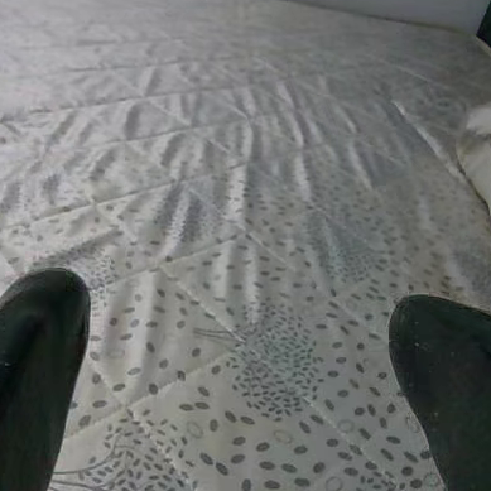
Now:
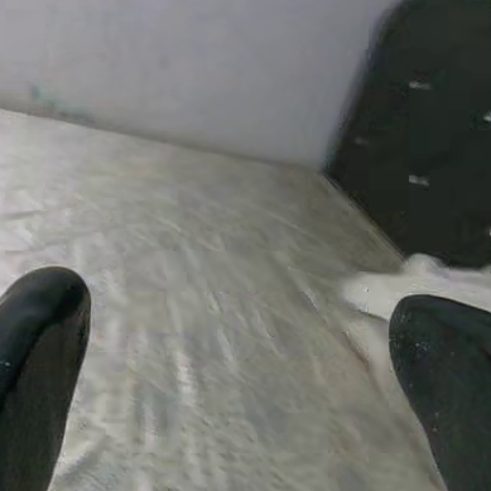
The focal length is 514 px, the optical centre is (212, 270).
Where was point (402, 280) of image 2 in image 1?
out of view
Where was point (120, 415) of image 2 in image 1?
[142, 217]
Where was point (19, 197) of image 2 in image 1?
[96, 30]
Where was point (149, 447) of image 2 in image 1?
[167, 251]
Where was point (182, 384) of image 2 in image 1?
[232, 199]
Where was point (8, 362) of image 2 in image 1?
on the gripper
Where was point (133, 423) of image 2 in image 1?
[154, 225]
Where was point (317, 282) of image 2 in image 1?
[446, 131]
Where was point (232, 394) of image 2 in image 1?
[296, 218]
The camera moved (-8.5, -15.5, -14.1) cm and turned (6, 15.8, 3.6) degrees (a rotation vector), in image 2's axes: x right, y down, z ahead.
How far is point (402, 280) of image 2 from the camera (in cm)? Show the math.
Same point in image 1: out of view, so can't triangulate
Depth by eye: about 77.9 cm
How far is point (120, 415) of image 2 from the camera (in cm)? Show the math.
Same point in image 1: (142, 217)
Lens distortion: small
Without the rotation = (142, 217) rotated by (-6, -15.8, -3.6) degrees = (-13, 279)
Shift in y = 279 - 415 = -136 px
Pixels from centre = 279 - 270 = 9 px
Depth = (focal length * move down - pixels from centre * move ahead) / shift = (514 * (-15.5) - 9 * (-14.1)) / (-136) = (-7967 - (-126.9)) / (-136) = -7840.1 / (-136) = 57.6 cm
